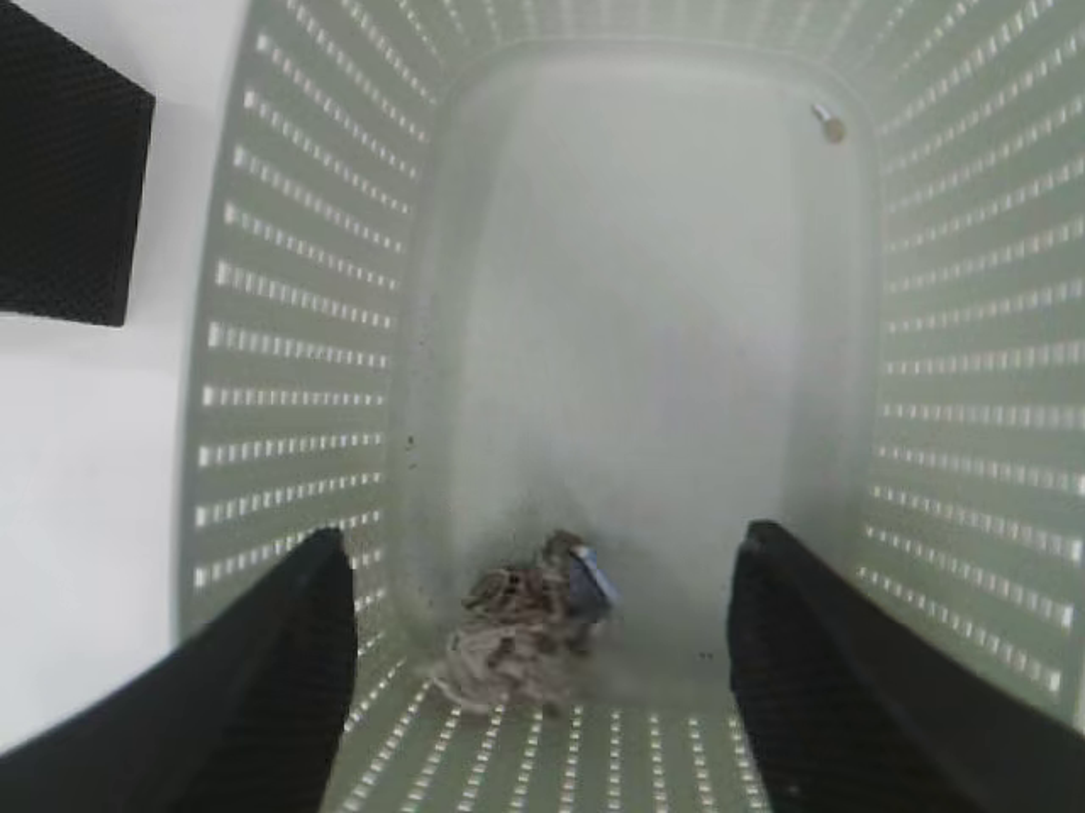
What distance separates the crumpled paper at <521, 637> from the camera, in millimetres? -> 221 mm
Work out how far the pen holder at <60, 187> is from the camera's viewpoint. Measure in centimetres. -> 21.3 cm
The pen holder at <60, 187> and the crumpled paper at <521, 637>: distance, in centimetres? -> 16.6 cm
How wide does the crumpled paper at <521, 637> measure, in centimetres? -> 3.7 cm
